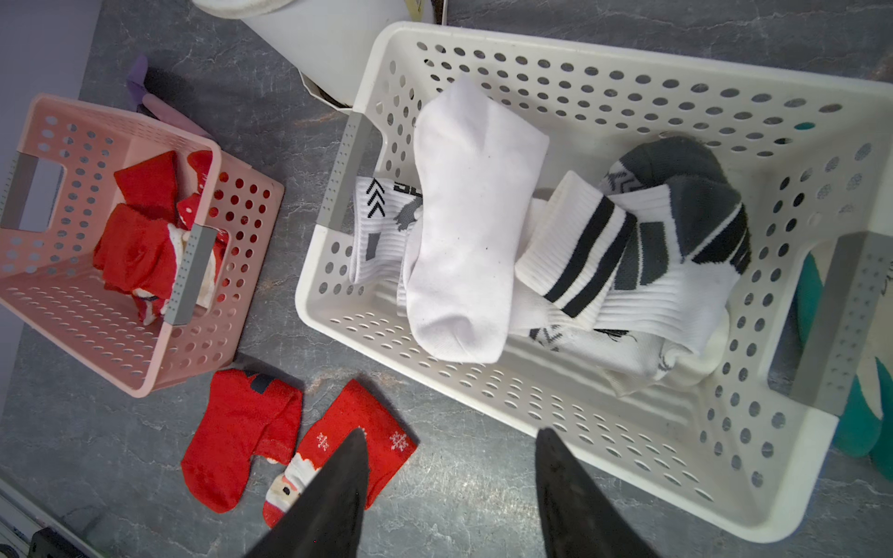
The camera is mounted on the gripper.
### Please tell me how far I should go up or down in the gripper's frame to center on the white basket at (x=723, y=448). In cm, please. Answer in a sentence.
In the end effector's frame, the vertical correction needed to align with the white basket at (x=723, y=448) is 8 cm down.

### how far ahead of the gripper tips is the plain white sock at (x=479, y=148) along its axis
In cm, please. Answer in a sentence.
Only counting the approach direction, the plain white sock at (x=479, y=148) is forward of the fingertip plane by 16 cm.

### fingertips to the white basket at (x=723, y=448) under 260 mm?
yes

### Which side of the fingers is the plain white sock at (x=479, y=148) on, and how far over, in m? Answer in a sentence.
The side offset from the fingertips to the plain white sock at (x=479, y=148) works out to 0.02 m to the right.

